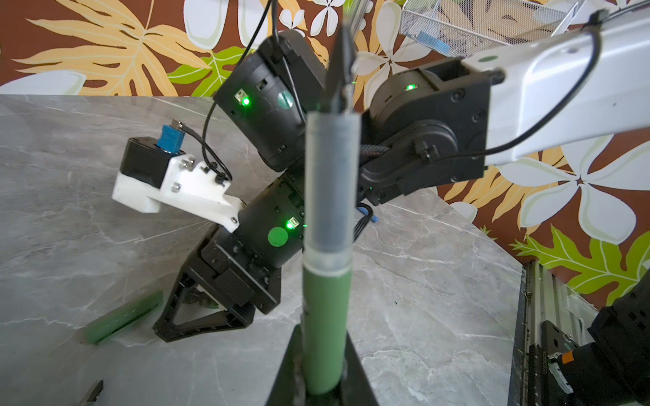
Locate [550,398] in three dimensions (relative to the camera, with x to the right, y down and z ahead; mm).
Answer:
(297, 242, 332)

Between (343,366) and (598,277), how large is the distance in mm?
758

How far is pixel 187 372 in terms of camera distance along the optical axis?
20.6cm

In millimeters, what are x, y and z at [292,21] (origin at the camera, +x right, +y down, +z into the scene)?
(-79, -403, 577)

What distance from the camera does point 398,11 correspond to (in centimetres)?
63.9

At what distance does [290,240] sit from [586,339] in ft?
2.028

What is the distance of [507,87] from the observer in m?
0.135

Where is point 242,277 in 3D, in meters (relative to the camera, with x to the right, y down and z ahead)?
(-0.056, 0.047, 0.165)

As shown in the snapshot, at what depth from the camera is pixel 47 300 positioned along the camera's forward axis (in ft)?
0.658

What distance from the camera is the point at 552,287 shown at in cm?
55.0

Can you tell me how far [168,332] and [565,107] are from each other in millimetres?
293

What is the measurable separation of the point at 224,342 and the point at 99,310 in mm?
110

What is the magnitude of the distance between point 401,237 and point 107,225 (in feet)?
1.411

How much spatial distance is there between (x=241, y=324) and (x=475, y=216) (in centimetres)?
66.8

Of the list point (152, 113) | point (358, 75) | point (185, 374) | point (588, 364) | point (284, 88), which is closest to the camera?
point (284, 88)

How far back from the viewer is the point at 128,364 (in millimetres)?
195

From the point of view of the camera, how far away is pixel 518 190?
1.930ft

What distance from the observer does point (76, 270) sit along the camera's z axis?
223 millimetres

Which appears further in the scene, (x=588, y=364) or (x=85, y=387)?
(x=588, y=364)

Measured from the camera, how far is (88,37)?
35.1 centimetres

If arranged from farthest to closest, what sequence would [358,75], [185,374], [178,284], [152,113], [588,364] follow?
[358,75]
[152,113]
[588,364]
[185,374]
[178,284]

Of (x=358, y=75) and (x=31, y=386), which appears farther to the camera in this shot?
(x=358, y=75)

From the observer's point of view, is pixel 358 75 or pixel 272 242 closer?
pixel 272 242
